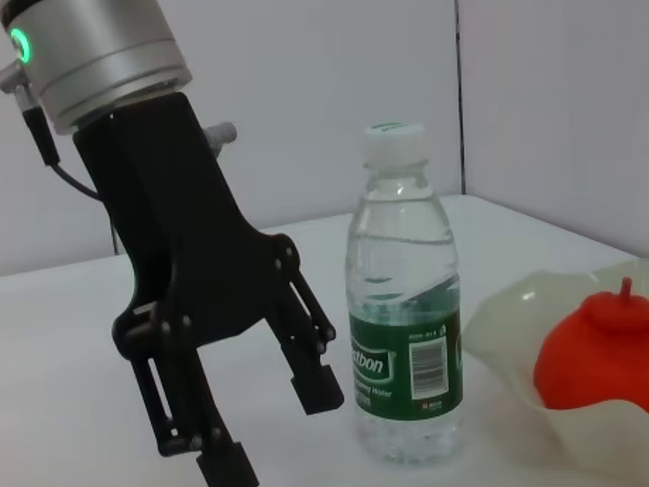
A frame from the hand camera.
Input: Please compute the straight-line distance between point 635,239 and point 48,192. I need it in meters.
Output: approximately 0.547 meters
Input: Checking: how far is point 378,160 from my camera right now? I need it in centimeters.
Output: approximately 41.9 centimeters
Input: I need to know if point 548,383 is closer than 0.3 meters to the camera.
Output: nope
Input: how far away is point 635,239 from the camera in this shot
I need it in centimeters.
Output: approximately 75.6 centimeters
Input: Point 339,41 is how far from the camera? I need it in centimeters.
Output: approximately 88.4 centimeters
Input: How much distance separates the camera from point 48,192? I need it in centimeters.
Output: approximately 82.8 centimeters
